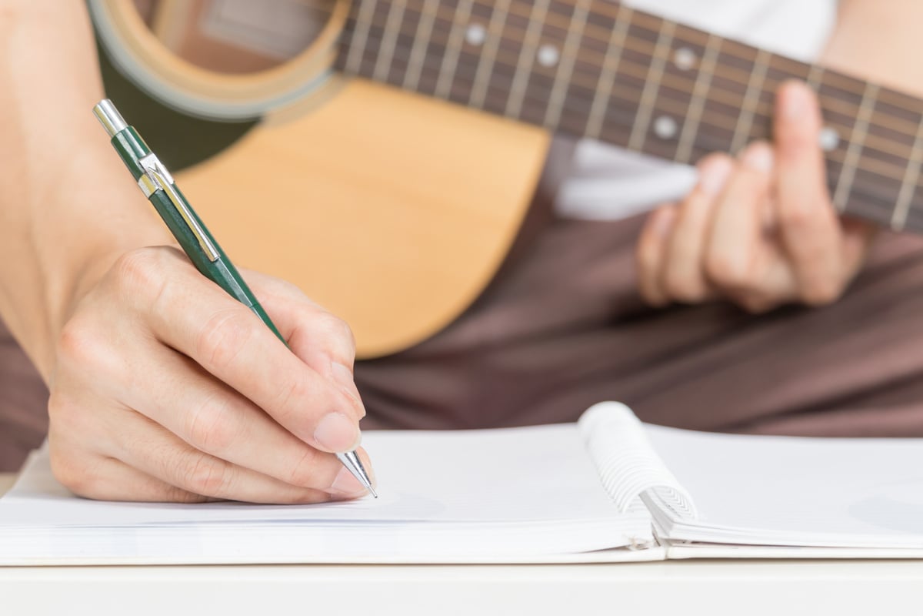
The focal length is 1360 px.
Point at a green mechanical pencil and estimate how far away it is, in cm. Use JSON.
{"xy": [190, 229], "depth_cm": 38.4}
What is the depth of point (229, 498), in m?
0.400
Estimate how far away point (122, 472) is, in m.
0.404
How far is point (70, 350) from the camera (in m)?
0.389
